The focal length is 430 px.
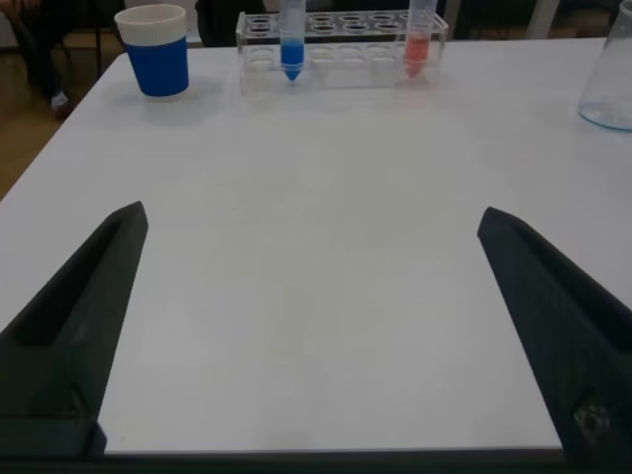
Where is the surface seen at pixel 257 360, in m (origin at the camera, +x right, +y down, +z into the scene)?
(-0.035, 0.072, 0.248)

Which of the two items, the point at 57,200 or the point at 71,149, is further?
the point at 71,149

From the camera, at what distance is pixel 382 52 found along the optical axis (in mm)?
614

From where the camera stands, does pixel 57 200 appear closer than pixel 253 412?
No

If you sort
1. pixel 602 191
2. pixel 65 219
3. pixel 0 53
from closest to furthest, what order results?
1. pixel 65 219
2. pixel 602 191
3. pixel 0 53

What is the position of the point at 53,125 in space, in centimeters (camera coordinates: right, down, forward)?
(-123.8, -52.5, 188.3)

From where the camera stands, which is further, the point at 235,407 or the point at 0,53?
the point at 0,53

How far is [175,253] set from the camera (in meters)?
0.309

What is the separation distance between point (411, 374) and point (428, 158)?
0.230 meters

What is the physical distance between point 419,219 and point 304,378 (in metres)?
0.167

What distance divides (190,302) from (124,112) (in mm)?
298

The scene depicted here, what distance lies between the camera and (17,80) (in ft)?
7.425

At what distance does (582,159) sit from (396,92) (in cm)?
20.7

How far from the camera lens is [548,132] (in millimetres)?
455

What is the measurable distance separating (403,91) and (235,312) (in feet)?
1.208

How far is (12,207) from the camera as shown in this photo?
1.119 ft

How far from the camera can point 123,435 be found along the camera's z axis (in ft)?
0.696

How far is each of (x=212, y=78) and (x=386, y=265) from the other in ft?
1.232

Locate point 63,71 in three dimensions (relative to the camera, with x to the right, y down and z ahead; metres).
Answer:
(-1.490, -0.978, 2.363)

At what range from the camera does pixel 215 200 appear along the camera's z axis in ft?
1.169

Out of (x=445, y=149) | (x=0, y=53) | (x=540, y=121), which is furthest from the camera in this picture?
(x=0, y=53)

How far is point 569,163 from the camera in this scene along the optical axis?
0.411m

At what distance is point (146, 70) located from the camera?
46.1 cm
